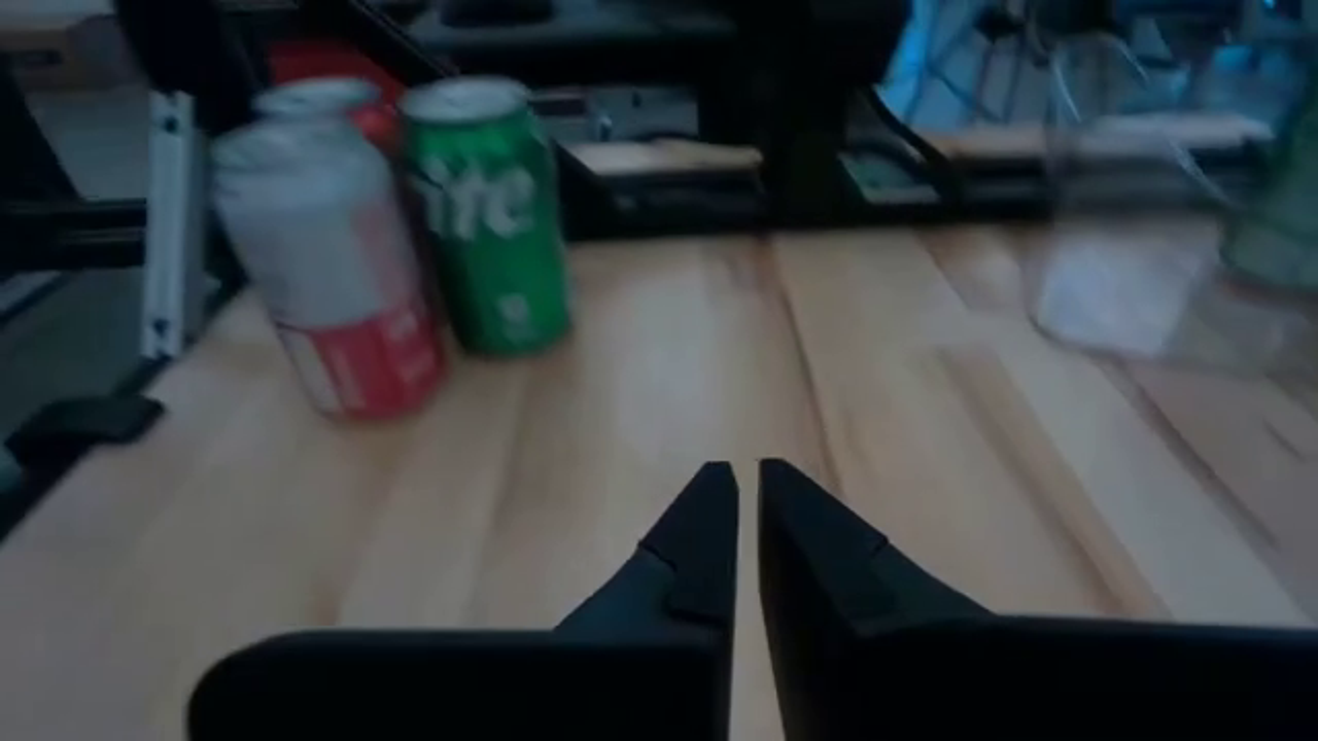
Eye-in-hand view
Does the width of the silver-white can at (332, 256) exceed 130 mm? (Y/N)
N.
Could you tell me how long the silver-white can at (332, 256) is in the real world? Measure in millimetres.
157
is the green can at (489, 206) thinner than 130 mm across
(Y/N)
Y.
